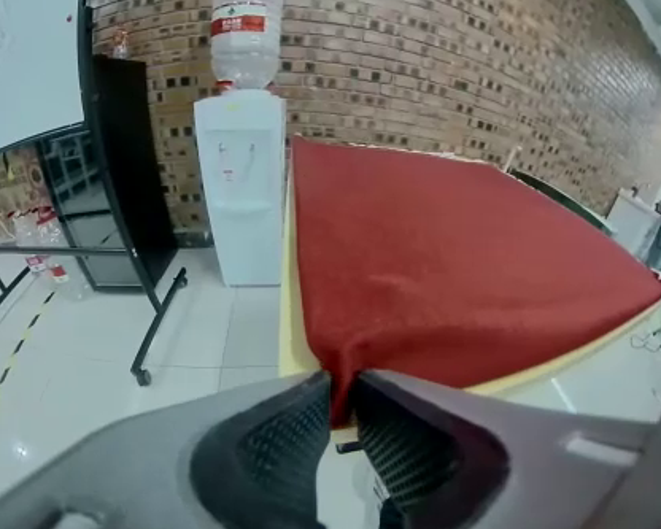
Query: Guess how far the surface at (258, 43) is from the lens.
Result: Roughly 0.618 m from the viewpoint.
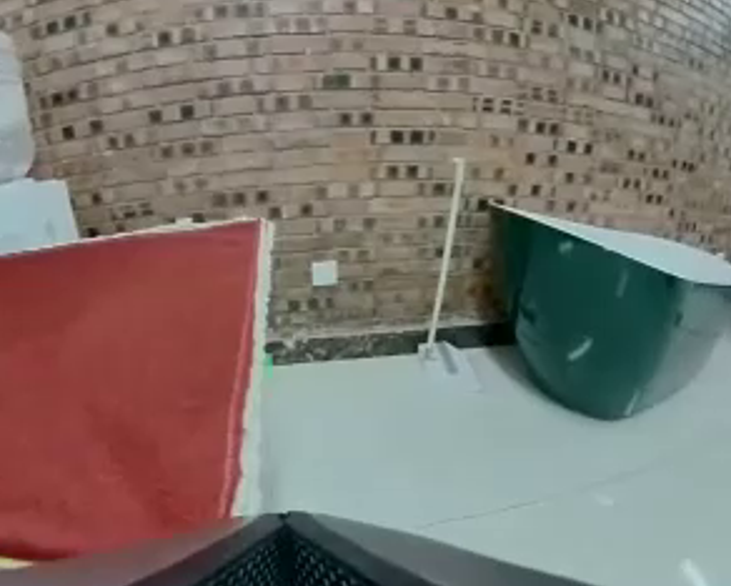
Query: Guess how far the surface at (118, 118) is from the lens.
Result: Roughly 1.031 m from the viewpoint.
